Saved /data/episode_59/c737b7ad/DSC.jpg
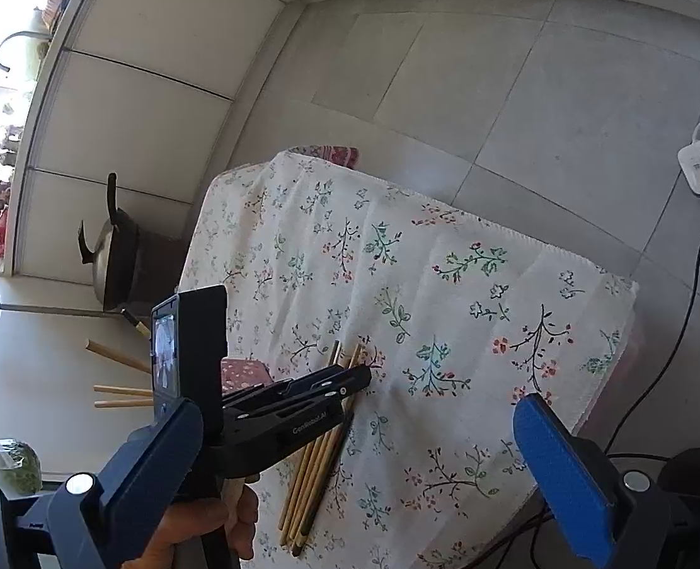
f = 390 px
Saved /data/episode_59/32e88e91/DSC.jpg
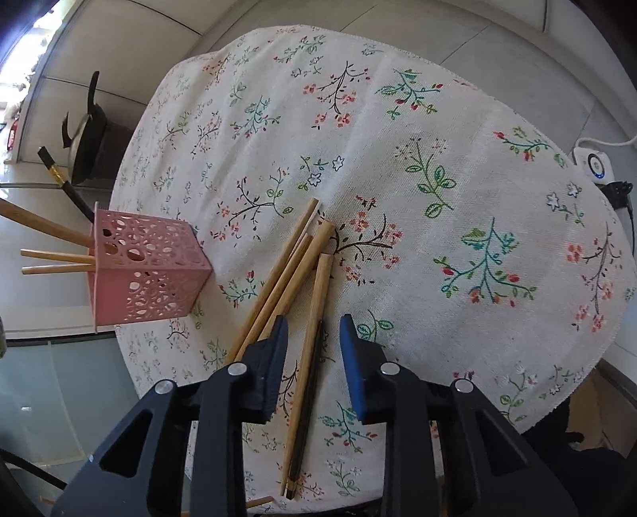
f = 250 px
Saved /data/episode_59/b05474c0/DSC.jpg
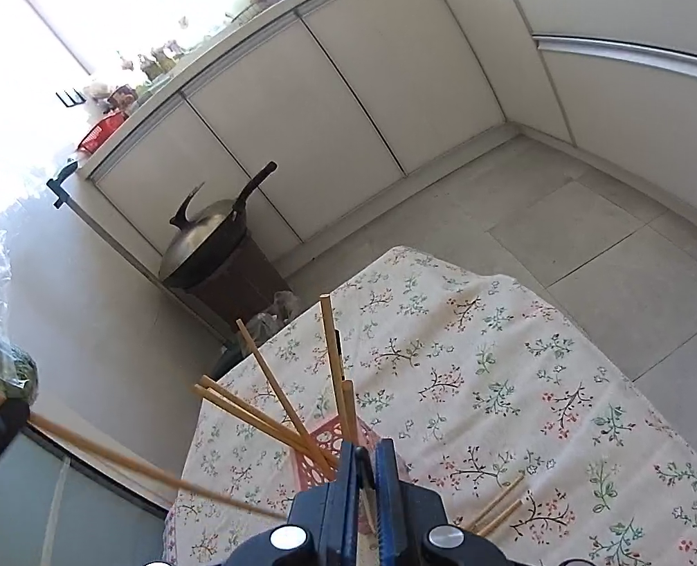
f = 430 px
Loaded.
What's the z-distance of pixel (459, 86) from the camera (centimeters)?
122.7 cm.

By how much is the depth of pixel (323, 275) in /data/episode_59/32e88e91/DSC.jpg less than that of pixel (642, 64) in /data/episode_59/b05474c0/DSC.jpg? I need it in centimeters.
39.7 cm.

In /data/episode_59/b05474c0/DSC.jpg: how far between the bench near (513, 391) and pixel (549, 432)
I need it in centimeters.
6.3 cm.

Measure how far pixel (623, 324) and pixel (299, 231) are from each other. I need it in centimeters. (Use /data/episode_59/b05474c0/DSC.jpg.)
102.2 cm.

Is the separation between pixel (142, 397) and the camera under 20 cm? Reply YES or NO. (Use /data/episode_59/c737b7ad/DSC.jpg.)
NO.

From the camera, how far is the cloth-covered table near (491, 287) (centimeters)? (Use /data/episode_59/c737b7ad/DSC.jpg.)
23.5 cm.

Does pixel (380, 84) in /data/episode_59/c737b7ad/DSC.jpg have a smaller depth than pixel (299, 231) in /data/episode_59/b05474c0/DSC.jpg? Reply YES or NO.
YES.

